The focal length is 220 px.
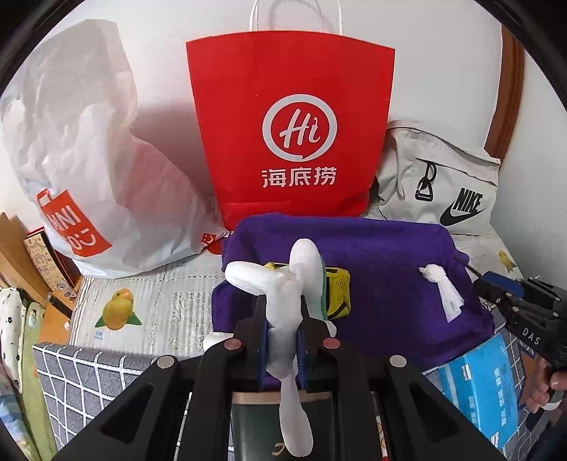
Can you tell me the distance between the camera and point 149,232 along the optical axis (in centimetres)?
21.8

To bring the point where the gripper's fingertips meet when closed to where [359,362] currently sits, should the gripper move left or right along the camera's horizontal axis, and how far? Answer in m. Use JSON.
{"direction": "right", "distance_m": 0.027}

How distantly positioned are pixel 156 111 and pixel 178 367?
36.7 cm

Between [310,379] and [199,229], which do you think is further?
[199,229]

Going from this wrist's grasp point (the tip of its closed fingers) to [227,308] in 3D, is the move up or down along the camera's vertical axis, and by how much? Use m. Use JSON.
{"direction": "down", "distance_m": 0.026}

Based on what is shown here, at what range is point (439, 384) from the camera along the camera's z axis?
0.553ft

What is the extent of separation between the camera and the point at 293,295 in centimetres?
10.5

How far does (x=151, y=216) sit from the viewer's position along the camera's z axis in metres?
0.209

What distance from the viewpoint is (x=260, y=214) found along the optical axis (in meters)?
0.307

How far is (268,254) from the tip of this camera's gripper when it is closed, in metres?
0.164

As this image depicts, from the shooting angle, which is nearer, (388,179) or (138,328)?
(138,328)

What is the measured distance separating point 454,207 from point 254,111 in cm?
34.5

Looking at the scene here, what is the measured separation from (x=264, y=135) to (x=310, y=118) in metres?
0.055

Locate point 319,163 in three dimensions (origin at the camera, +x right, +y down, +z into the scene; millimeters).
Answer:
(49, -104, 255)

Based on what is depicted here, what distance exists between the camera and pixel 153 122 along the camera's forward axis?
0.894ft

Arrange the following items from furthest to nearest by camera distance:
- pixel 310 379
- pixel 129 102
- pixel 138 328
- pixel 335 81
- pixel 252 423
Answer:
1. pixel 138 328
2. pixel 335 81
3. pixel 129 102
4. pixel 252 423
5. pixel 310 379

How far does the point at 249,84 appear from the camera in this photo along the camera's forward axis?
17.5 centimetres

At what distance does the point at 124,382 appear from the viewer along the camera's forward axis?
16.0cm

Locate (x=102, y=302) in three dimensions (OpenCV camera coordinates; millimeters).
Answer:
(-264, 84, 238)

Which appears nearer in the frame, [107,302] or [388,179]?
[107,302]

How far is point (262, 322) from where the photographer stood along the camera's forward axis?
92 mm

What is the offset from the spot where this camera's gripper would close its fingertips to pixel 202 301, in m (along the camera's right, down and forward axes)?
(-0.097, 0.034, 0.123)

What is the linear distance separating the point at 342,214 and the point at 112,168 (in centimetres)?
30.4

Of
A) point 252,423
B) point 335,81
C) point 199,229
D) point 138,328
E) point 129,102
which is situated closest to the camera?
point 252,423

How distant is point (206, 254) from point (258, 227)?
8.5 centimetres

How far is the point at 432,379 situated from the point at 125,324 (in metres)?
0.394

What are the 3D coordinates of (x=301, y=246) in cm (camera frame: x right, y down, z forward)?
(1.6, 0.0, 15.7)
